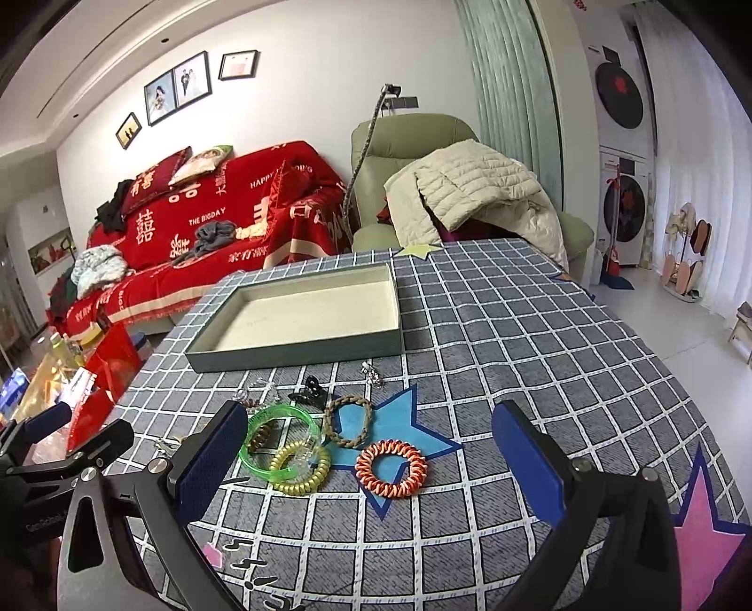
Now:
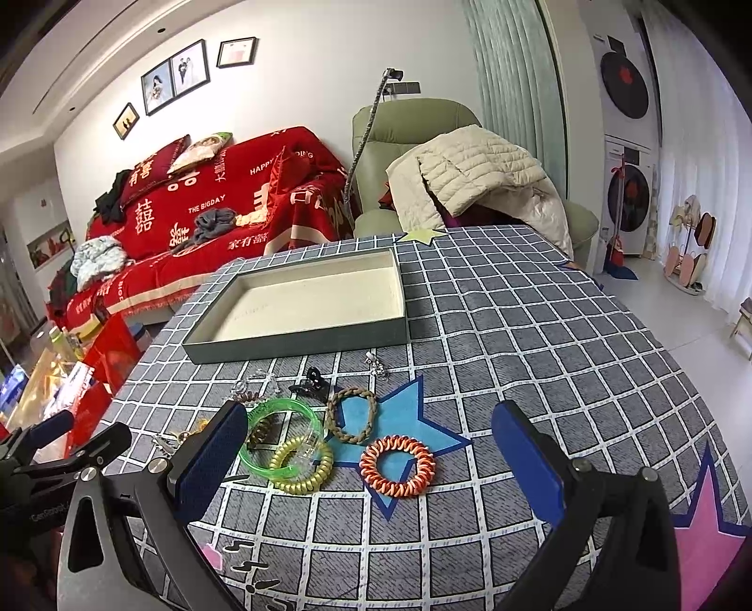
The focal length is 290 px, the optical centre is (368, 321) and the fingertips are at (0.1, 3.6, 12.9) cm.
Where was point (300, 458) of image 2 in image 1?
[298, 460]
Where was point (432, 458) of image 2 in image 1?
[424, 461]
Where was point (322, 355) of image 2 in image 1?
[320, 365]
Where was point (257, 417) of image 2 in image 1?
[257, 423]
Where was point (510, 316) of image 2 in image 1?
[501, 327]
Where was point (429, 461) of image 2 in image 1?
[421, 464]
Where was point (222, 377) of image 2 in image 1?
[224, 385]
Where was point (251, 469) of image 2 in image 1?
[251, 471]
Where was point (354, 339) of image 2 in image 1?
[350, 350]
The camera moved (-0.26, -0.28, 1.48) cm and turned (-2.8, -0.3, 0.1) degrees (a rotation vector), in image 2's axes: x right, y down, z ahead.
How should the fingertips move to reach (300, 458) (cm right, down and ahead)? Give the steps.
Same point in image 1: (298, 460)
Lens distortion: too large to triangulate
Depth ≈ 19.7 cm
Right of the camera ≈ -5.1 cm
Down from the camera ≈ 10.4 cm
From the fingertips = (right, down, depth) - fingertips = (-5.1, 10.4, 19.7) - (0.1, 3.6, 12.9) = (-5.2, 6.8, 6.8) cm
Is that point where the fingertips would close? no
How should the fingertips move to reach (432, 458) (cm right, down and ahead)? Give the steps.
Same point in image 1: (424, 461)
Lens distortion: significant, but it mostly cancels in the depth
With the camera's turn undone = (424, 461) rotated by (2.8, 0.3, -0.1) degrees = (425, 444)
Parallax in y = 444 - 458 = -14 px
Pixels from centre = 444 - 321 = 123 px
Depth = (focal length × move down - pixels from centre × move ahead) / parallax = (290 × (-0.28) - 123 × 1.48) / (-14) = (-81.2 - 182.04) / (-14) = -263.24 / (-14) = 18.8 cm
Right of the camera ≈ 4.6 cm
Down from the camera ≈ 9.9 cm
From the fingertips = (right, down, depth) - fingertips = (4.6, 9.9, 18.8) - (0.1, 3.6, 12.9) = (4.5, 6.3, 5.9) cm
Is that point where the fingertips would close? no
